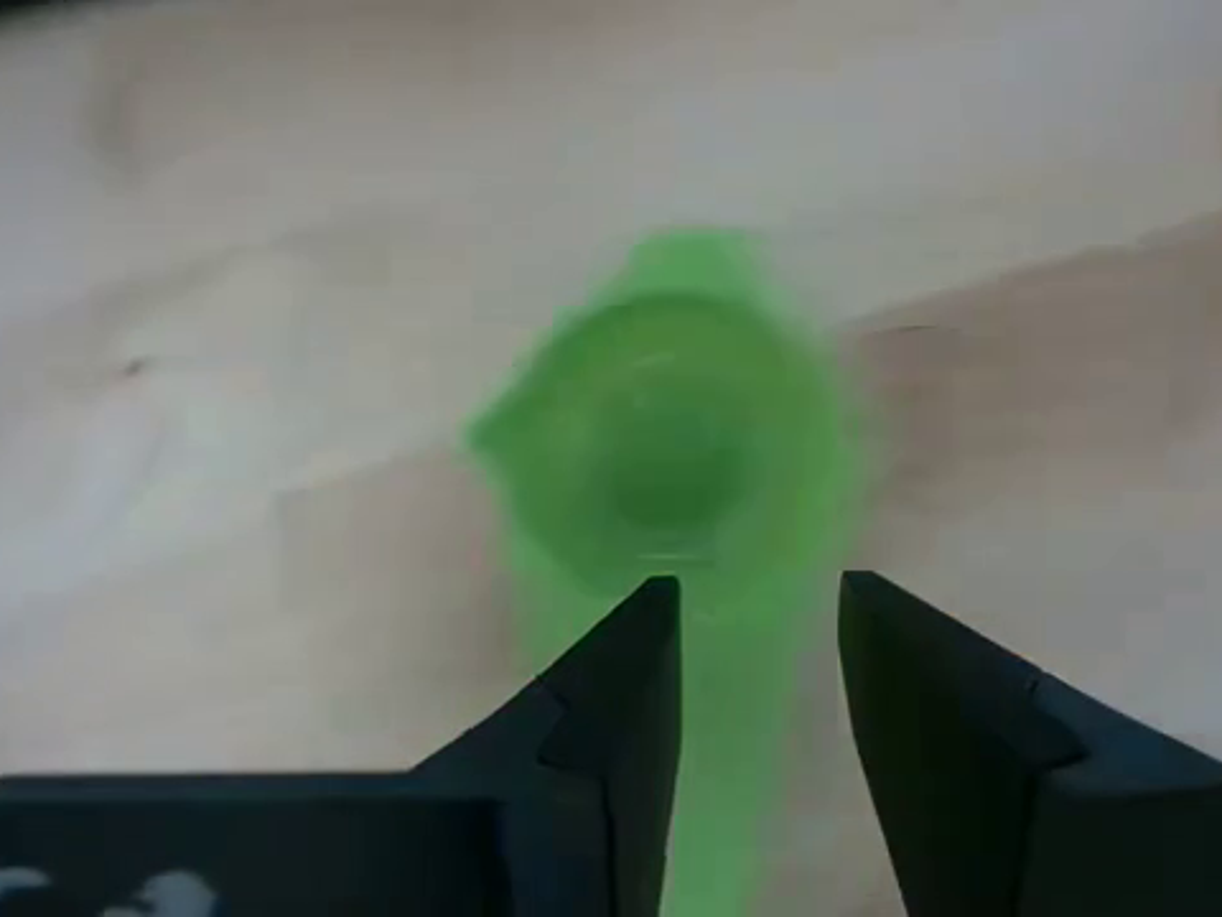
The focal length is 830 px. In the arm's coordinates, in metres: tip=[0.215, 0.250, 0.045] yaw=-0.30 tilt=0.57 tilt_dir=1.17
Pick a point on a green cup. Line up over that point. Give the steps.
Green cup: pixel (660, 444)
Going straight down, the gripper lands at: (727, 620)
Gap right in the picture ≈ -0.012 m
Gap up in the picture ≈ 0.031 m
Picture right, in the arm's axes = (cos(yaw), sin(yaw)) = (cos(-0.30), sin(-0.30)) = (0.955, -0.296)
Picture up, in the arm's axes = (-sin(yaw), cos(yaw)) = (0.296, 0.955)
Move = gap right * picture right + gap up * picture up = -0.012 * (0.955, -0.296) + 0.031 * (0.296, 0.955) = (-0.002, 0.033) m
New position = tip + move = (0.215, 0.250) + (-0.002, 0.033) = (0.213, 0.283) m
Length of the move = sqrt((-0.002)^2 + 0.033^2) = 0.033 m
Lined up already (within 0.02 m)? 0.033 >= 0.02, so no
